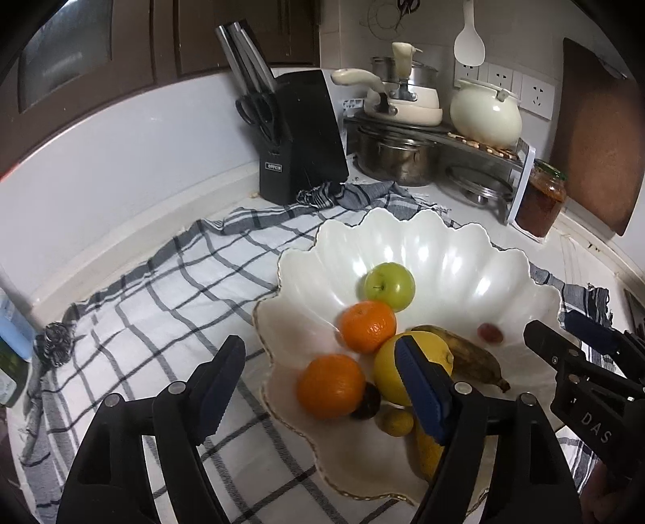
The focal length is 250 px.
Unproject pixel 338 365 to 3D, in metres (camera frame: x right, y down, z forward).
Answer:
(0.011, 0.058, 0.149)

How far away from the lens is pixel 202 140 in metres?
0.34

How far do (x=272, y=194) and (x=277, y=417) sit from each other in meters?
0.38

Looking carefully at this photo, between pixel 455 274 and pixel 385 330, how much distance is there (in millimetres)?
132

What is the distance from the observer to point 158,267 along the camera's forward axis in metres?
0.30

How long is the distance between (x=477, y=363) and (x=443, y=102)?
23.53 inches

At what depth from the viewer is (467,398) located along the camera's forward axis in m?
0.06

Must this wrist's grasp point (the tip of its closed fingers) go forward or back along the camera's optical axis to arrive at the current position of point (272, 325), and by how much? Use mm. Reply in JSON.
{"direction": "forward", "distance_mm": 39}

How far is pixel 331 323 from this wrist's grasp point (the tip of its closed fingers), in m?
0.10

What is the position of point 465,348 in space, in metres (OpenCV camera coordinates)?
(0.120, 0.061, 0.172)

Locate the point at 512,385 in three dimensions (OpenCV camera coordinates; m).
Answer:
(0.177, 0.103, 0.159)

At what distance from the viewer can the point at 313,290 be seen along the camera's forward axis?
0.23 metres

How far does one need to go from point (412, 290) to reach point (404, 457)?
0.14m

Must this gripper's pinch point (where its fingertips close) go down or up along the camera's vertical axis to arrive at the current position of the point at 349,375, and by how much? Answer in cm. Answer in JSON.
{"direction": "down", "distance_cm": 2.8}

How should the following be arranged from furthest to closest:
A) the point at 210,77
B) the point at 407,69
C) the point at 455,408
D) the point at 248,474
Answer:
the point at 407,69 → the point at 210,77 → the point at 248,474 → the point at 455,408

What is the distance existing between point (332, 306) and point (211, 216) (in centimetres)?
29.2

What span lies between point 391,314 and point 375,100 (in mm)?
438

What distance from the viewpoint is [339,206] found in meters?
0.40

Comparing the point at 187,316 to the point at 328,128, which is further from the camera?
the point at 328,128

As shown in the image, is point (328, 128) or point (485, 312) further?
point (328, 128)

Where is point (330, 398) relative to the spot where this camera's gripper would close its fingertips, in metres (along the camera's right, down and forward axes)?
(0.007, 0.041, 0.006)

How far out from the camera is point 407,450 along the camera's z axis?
138mm

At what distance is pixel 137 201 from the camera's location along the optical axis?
304 mm

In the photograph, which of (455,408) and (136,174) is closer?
(455,408)

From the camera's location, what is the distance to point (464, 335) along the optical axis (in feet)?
0.70

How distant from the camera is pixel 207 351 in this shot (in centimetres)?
21.7

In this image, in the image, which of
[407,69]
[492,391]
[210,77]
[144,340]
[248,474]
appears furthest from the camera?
[407,69]
